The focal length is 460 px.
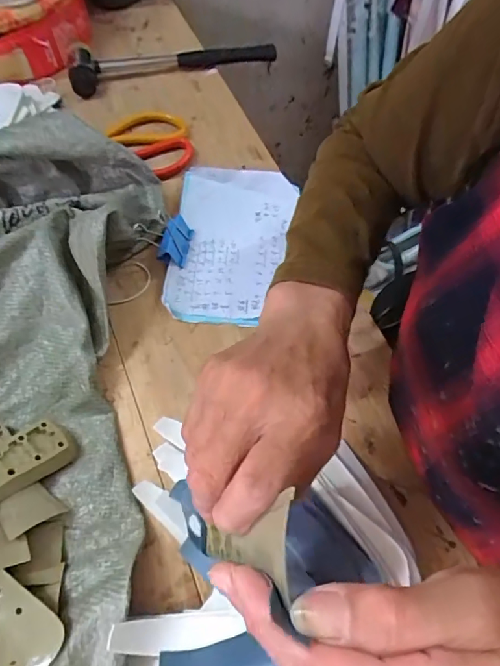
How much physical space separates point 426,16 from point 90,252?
0.727m

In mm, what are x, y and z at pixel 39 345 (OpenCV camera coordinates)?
(-187, 11, 410)

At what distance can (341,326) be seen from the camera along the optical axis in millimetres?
267

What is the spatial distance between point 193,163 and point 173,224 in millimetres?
122

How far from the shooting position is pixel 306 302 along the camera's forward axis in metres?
0.272

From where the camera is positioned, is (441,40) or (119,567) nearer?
(441,40)

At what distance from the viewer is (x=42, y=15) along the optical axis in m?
0.589

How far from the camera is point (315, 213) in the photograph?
1.060 feet

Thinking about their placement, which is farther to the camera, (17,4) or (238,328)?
(17,4)

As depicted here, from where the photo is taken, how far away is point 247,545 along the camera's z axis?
0.658ft

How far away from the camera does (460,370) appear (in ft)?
0.802

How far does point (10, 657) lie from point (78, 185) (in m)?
0.420

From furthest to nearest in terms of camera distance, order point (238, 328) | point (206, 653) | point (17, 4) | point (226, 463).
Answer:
point (17, 4) → point (238, 328) → point (206, 653) → point (226, 463)

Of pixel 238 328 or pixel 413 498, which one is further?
pixel 238 328

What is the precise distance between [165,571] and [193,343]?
7.52 inches

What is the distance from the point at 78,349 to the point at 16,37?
43.7cm

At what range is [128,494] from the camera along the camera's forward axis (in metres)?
0.364

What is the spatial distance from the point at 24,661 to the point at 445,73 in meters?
0.429

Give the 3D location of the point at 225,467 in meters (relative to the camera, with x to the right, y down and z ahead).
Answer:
(-0.011, 0.058, 0.202)

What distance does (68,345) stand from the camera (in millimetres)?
401

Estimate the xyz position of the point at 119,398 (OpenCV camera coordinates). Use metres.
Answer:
(-0.115, 0.058, 0.409)

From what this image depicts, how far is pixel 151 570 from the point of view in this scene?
1.139 ft

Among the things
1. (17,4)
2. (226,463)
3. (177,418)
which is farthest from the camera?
(17,4)
